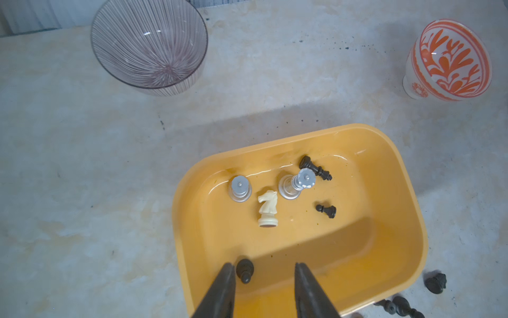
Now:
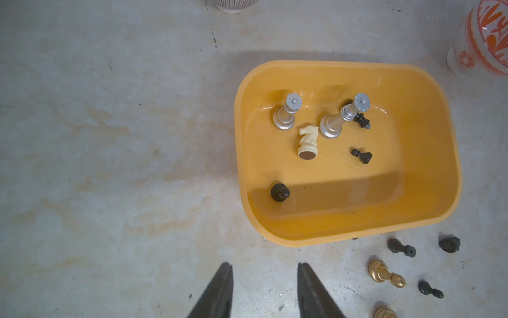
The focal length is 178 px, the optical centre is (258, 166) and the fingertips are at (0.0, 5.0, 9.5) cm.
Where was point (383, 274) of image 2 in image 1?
out of view
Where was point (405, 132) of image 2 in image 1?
[368, 177]
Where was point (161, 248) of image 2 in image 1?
out of view
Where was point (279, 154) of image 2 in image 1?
[240, 226]
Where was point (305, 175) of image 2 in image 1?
[271, 243]
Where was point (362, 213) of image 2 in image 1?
[335, 274]
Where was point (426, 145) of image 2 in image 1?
[388, 193]
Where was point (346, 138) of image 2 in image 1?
[309, 194]
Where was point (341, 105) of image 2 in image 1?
[298, 161]
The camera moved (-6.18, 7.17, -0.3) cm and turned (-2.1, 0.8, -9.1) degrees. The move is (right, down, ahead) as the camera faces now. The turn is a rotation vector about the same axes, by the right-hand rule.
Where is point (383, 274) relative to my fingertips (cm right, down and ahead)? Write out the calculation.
Same point in image 1: out of view, so can't triangulate
Depth ≈ 21.6 cm
Right of the camera ≈ 15.1 cm
Down from the camera ≈ 12.3 cm
From the fingertips = (right, down, depth) - fingertips = (15.1, 12.3, 21.6) - (0.0, 5.0, 9.5) = (15.1, 7.3, 12.1) cm
If I closed now, would that point be between the fingertips? no
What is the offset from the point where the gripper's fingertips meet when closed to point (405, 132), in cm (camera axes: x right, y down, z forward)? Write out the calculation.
Same point in image 1: (368, 177)
Lens distortion: small
Corrected for the turn = (368, 177) rotated by (2.1, -0.8, 9.1) degrees = (362, 187)
Parallax in y = 187 - 132 = 55 px
Pixels from centre = 187 - 166 = 21 px
Depth = (focal length * move down - pixels from centre * move ahead) / parallax = (178 * 7.17 - 21 * (-0.3)) / 55 = (1276.26 - (-6.3)) / 55 = 1282.56 / 55 = 23.3 cm
Right of the camera ≈ 19.2 cm
Down from the camera ≈ -4.2 cm
From the fingertips = (right, down, depth) - fingertips = (19.2, -4.2, 23.3) - (0.0, 5.0, 9.5) = (19.2, -9.2, 13.8) cm
If I closed now, would that point be between the fingertips? no
